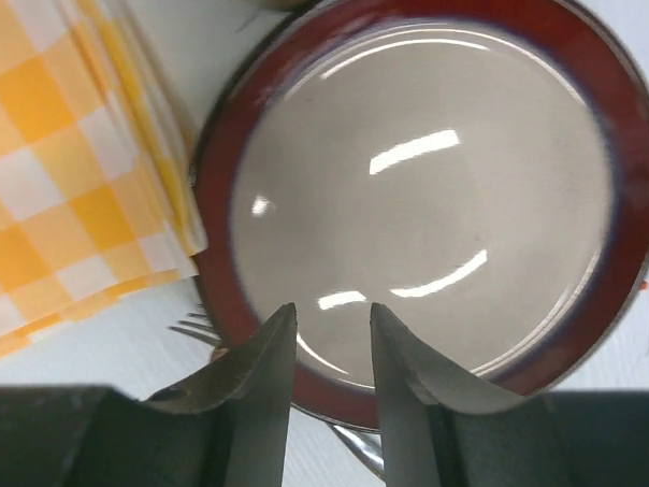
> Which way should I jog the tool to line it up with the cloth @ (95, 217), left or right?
Confirmed: left.
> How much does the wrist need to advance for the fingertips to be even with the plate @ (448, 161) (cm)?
Estimated 7.1 cm.
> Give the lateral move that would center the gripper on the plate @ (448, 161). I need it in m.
0.052 m to the right, roughly.
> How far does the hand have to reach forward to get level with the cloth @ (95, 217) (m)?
The cloth @ (95, 217) is 0.059 m ahead.
